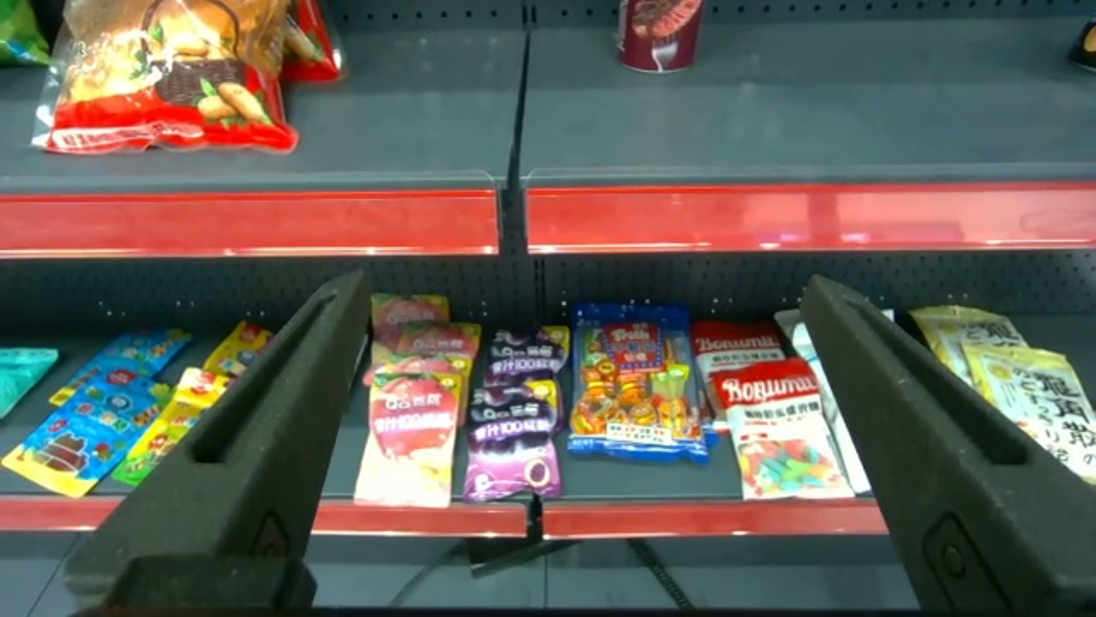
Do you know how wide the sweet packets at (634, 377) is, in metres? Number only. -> 0.157
